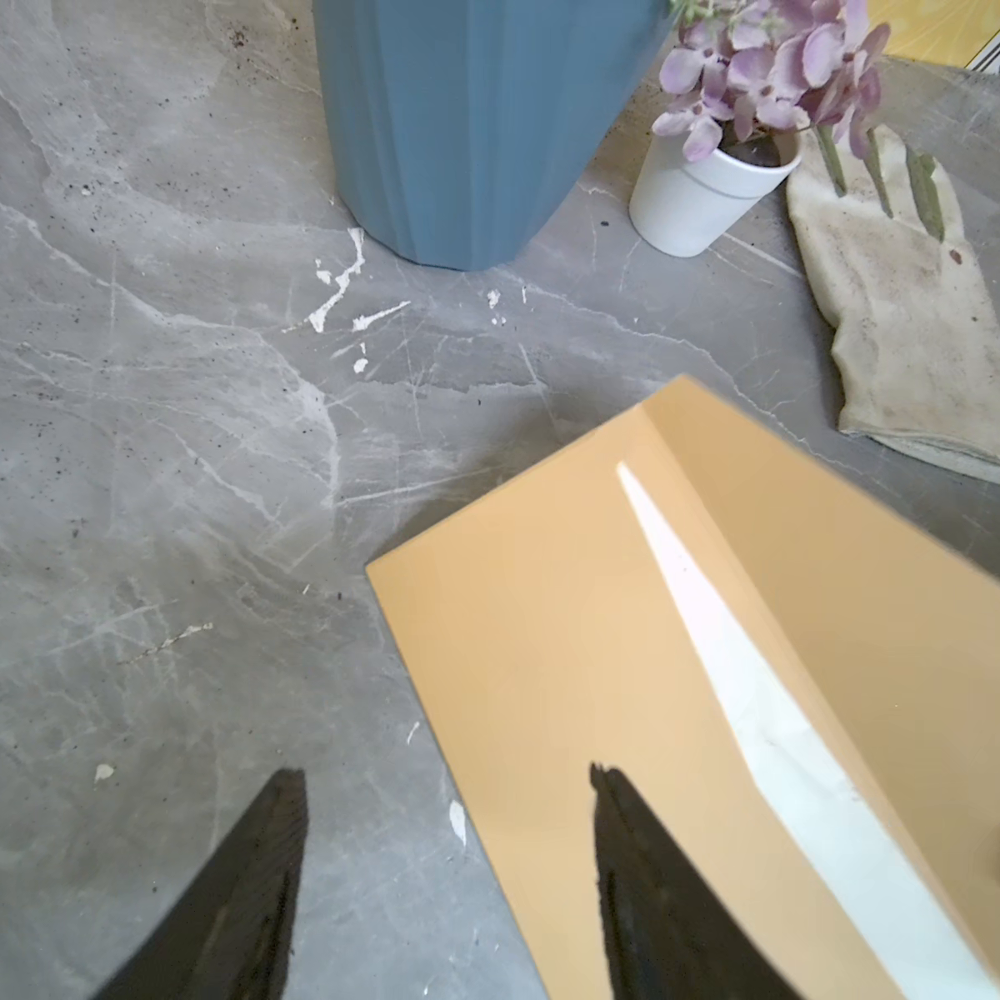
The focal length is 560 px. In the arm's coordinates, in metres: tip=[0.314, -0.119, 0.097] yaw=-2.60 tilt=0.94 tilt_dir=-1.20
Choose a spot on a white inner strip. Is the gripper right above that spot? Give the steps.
White inner strip: at (837, 831)
Going straight down, the gripper lands at: (377, 788)
Gap right in the image ≈ 0.167 m
Gap up in the image ≈ -0.014 m
Image right, in the arm's axes = (cos(yaw), sin(yaw)) = (cos(-2.60), sin(-2.60)) = (-0.857, -0.516)
Image up, in the arm's axes = (-sin(yaw), cos(yaw)) = (0.516, -0.857)
Move = gap right · image right + gap up · image up = 0.167 · (-0.857, -0.516) + (-0.014) · (0.516, -0.857) = (-0.150, -0.074) m
Goal = tip + move = (0.314, -0.119) + (-0.150, -0.074) = (0.164, -0.193) m
Length of the move = √((-0.150)² + (-0.074)²) = 0.167 m
Lined up (within 0.02 m)? 0.167 ≥ 0.02, so no
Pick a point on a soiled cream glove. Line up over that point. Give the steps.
Soiled cream glove: at (887, 255)
Going straight down, the gripper lands at: (377, 788)
Gap right in the image ≈ 0.285 m
Gap up in the image ≈ 0.258 m
Image right, in the arm's axes = (cos(yaw), sin(yaw)) = (cos(-2.60), sin(-2.60)) = (-0.857, -0.516)
Image up, in the arm's axes = (-sin(yaw), cos(yaw)) = (0.516, -0.857)
Move = gap right · image right + gap up · image up = 0.285 · (-0.857, -0.516) + 0.258 · (0.516, -0.857) = (-0.111, -0.368) m
Goal = tip + move = (0.314, -0.119) + (-0.111, -0.368) = (0.203, -0.487) m
Length of the move = √((-0.111)² + (-0.368)²) = 0.384 m
Lined up already (within 0.02 m)? 0.384 ≥ 0.02, so no
